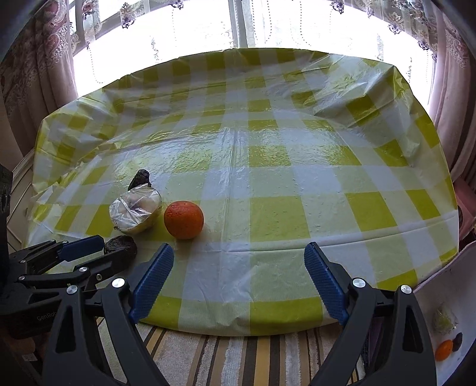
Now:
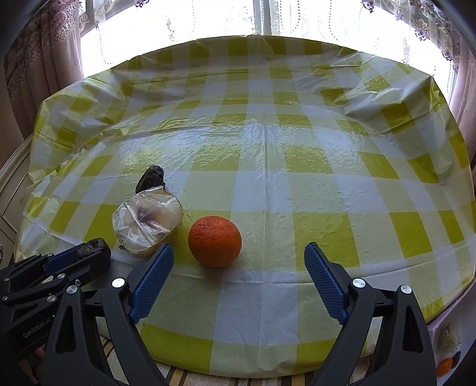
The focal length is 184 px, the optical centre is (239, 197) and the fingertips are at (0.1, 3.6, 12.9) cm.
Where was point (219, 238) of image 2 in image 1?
[184, 213]
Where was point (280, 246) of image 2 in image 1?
[238, 223]
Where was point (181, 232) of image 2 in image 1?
[160, 215]
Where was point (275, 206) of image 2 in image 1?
[235, 194]
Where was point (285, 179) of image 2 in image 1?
[247, 173]
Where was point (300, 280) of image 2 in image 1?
[252, 249]
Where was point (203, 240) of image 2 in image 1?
[172, 215]
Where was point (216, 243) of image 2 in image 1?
[181, 216]
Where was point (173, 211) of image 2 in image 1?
[154, 200]
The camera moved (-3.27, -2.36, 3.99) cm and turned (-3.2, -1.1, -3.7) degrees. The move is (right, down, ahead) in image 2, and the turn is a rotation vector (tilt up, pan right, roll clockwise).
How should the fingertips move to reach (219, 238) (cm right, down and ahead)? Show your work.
Same point in image 1: (184, 213)
Lens distortion: small
Corrected for the turn = (184, 213) rotated by (3.2, 1.1, 3.7) degrees = (187, 199)
Disparity in y = 199 − 238 = -39 px
Pixels from centre = 199 − 197 = 2 px
Depth = (focal length × move down − pixels from centre × move ahead) ÷ disparity = (184 × (-2.36) − 2 × 3.99) ÷ (-39) = (-434.24 − 7.98) ÷ (-39) = -442.22 ÷ (-39) = 11.3 cm
Right of the camera = (x − centre x) × depth ÷ focal length = (219 − 239) × 11.3 ÷ 184 = -1.2 cm
Down from the camera = (y − centre y) × depth ÷ focal length = (238 − 197) × 11.3 ÷ 184 = 2.5 cm
From the fingertips = (right, down, depth) − fingertips = (-1.2, 2.5, 11.3) − (0.1, 3.6, 12.9) = (-1.3, -1.1, -1.6) cm
If I closed now, would that point be between the fingertips? maybe
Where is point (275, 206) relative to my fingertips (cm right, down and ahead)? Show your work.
Same point in image 1: (235, 194)
Lens distortion: small
Corrected for the turn = (235, 194) rotated by (3.2, 1.1, 3.7) degrees = (239, 184)
Disparity in x = 239 − 275 = -36 px
Pixels from centre = 239 − 239 = 0 px
Depth = (focal length × move right − pixels from centre × move ahead) ÷ disparity = (184 × (-3.27) − 0 × 3.99) ÷ (-36) = (-601.68 − 0) ÷ (-36) = -601.68 ÷ (-36) = 16.7 cm
Right of the camera = (x − centre x) × depth ÷ focal length = (275 − 239) × 16.7 ÷ 184 = 3.3 cm
Down from the camera = (y − centre y) × depth ÷ focal length = (206 − 197) × 16.7 ÷ 184 = 0.8 cm
From the fingertips = (right, down, depth) − fingertips = (3.3, 0.8, 16.7) − (0.1, 3.6, 12.9) = (3.2, -2.8, 3.8) cm
If I closed now, would that point be between the fingertips? no
